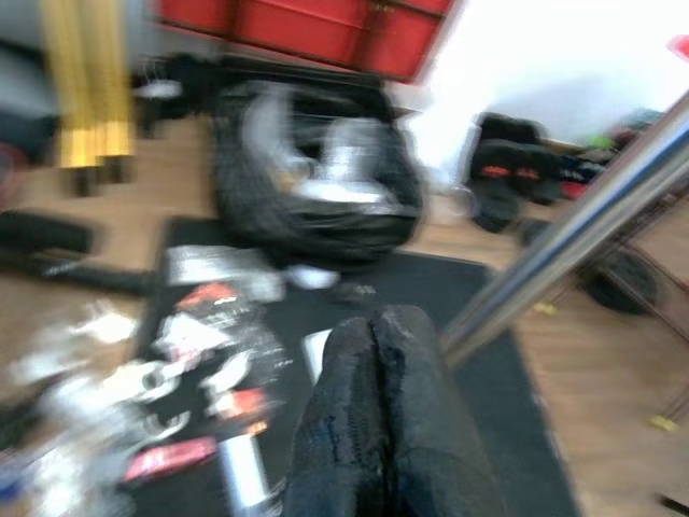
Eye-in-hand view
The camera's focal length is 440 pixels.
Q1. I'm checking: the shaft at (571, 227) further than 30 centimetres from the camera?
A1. No.

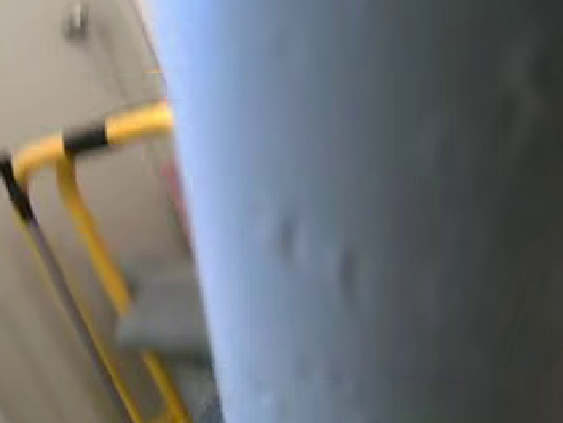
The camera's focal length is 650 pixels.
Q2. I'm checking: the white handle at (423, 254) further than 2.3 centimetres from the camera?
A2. Yes.

